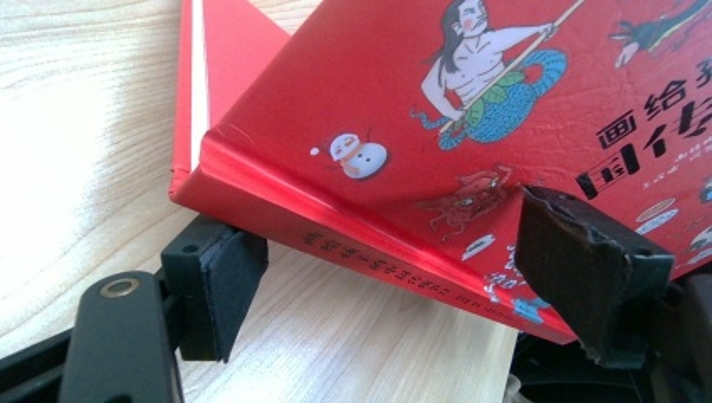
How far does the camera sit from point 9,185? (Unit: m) 0.113
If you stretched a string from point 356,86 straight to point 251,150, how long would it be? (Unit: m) 0.026
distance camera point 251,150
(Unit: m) 0.078
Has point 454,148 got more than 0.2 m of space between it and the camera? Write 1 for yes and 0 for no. 0
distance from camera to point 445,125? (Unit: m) 0.081
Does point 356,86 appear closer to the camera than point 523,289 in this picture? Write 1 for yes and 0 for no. 1
